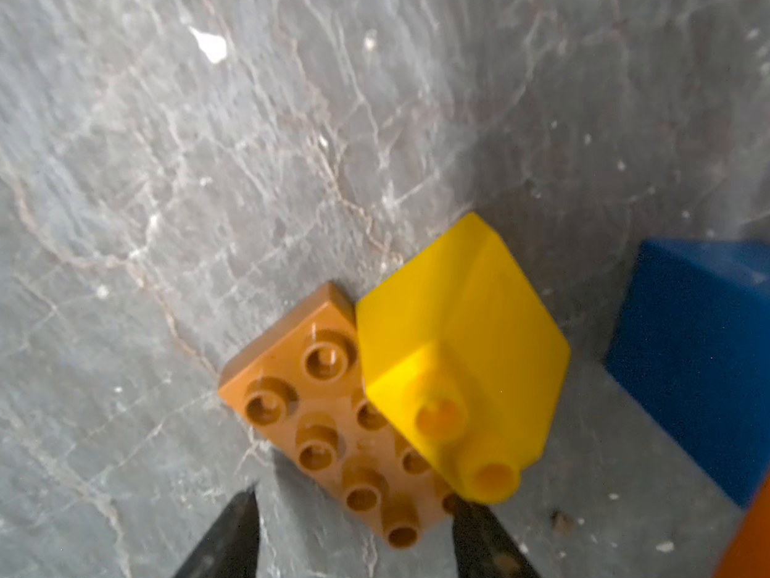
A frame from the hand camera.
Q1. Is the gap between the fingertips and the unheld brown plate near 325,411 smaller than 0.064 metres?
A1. yes

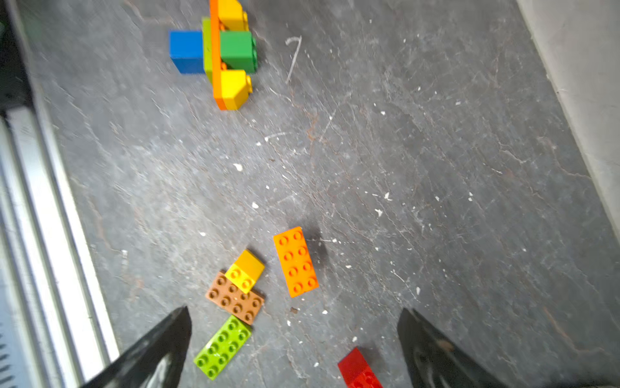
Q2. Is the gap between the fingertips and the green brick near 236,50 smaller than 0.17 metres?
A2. no

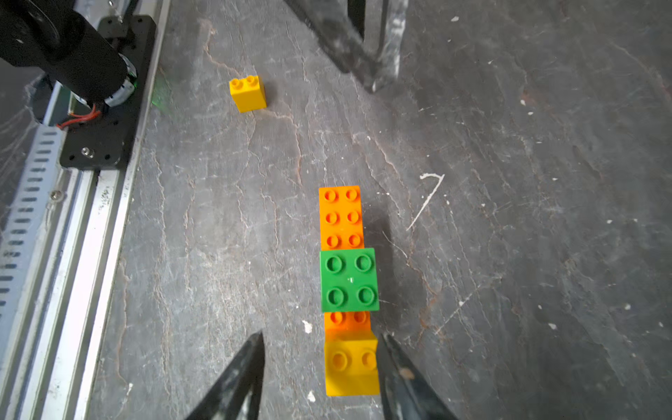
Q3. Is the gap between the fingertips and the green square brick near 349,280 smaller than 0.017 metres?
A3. no

